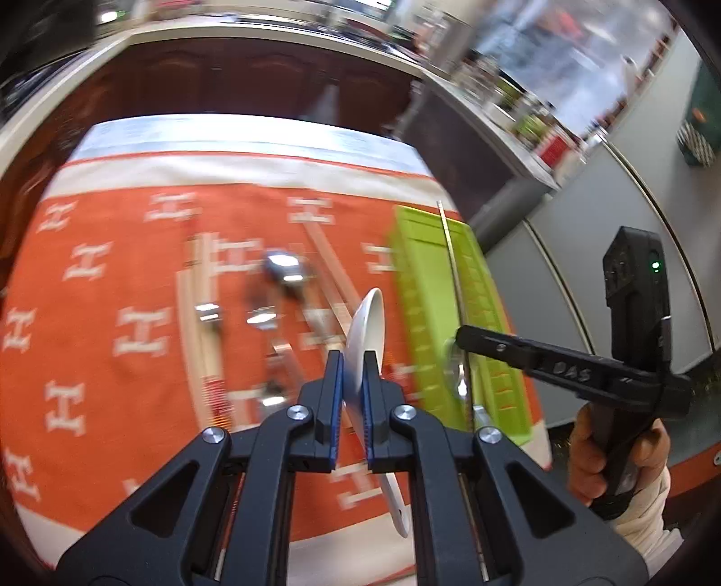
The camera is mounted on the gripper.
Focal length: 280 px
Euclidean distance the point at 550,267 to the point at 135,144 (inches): 36
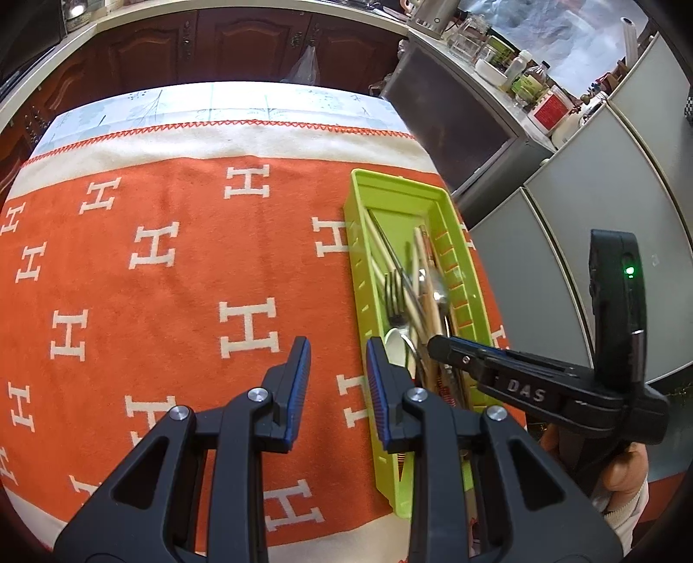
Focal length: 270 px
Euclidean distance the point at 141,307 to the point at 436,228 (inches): 12
